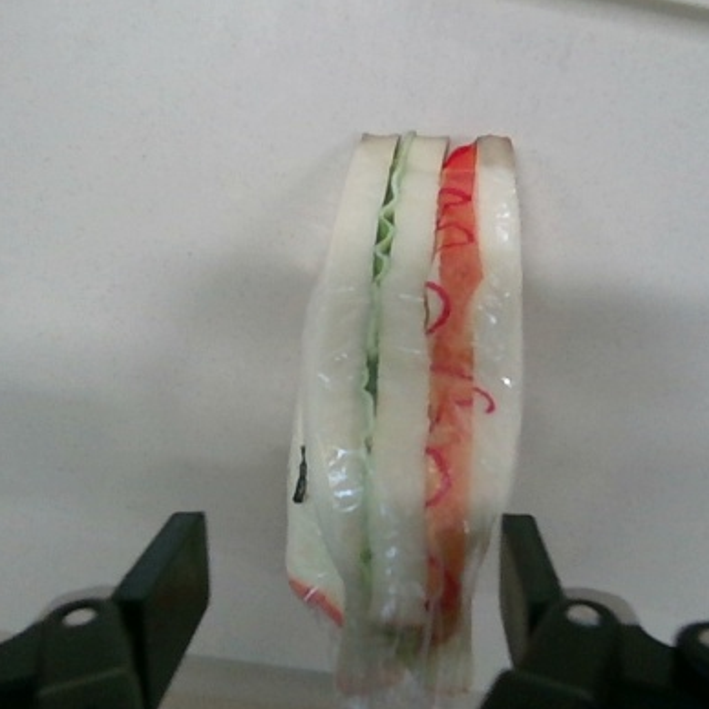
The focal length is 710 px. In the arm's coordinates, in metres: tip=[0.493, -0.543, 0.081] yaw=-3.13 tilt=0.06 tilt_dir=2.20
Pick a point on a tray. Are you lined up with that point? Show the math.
Tray: at (103, 84)
Going straight down, the gripper lands at: (358, 539)
Offset right in the image ≈ -0.076 m
Offset up in the image ≈ 0.108 m
Image right, in the arm's axes = (cos(yaw), sin(yaw)) = (cos(-3.13), sin(-3.13)) = (-1.000, -0.012)
Image up, in the arm's axes = (-sin(yaw), cos(yaw)) = (0.012, -1.000)
Move = offset right · image right + offset up · image up = -0.076 · (-1.000, -0.012) + 0.108 · (0.012, -1.000) = (0.077, -0.107) m
Goal = tip + move = (0.493, -0.543) + (0.077, -0.107) = (0.570, -0.650) m
Distance to move = √(0.077² + (-0.107)²) = 0.132 m
Lined up (within 0.02 m)? 0.132 ≥ 0.02, so no
